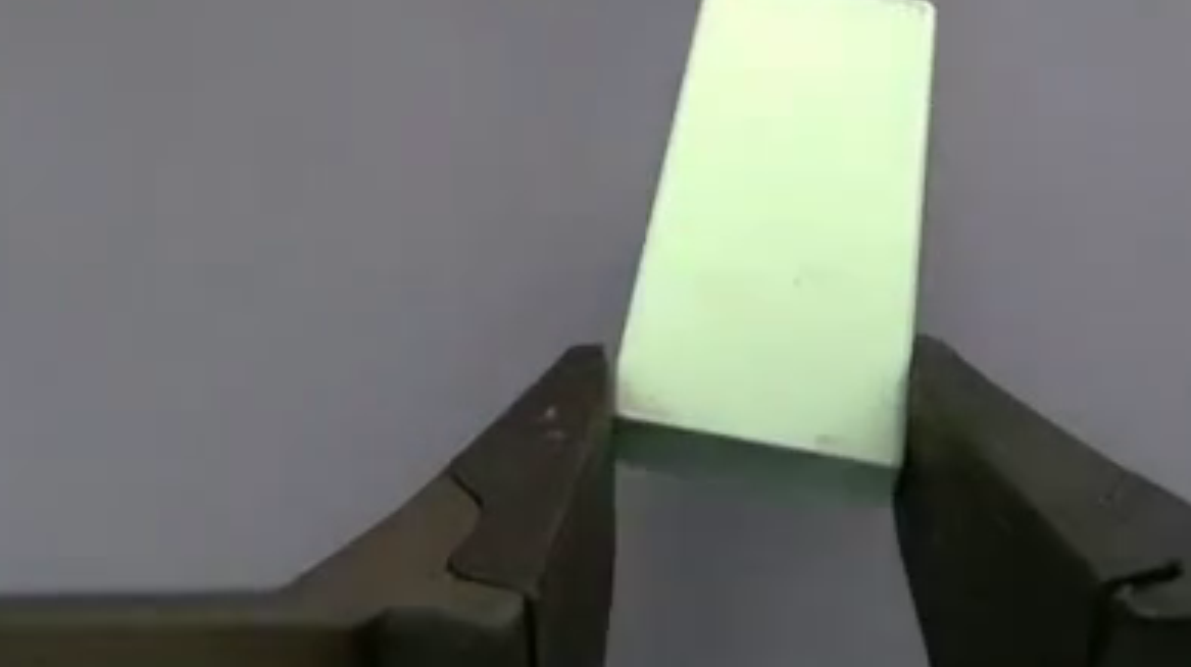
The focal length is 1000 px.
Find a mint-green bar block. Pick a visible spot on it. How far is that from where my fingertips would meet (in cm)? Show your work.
Where the fingertips would meet: pixel (746, 410), depth ≈ 11.0 cm
Mint-green bar block: pixel (776, 212), depth ≈ 10.5 cm
Ahead = object depth - fingertip depth = 10.5 - 11.0 = -0.5 cm
Right of the fingertips ≈ 0.3 cm
Down from the fingertips ≈ -2.2 cm
Straight-line distance = √(ahead² + right² + down²) = √((-0.5)² + 0.3² + (-2.2)²) = 2.3 cm
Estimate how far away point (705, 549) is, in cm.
11.4
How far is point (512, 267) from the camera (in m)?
0.14
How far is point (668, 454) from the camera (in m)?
0.10
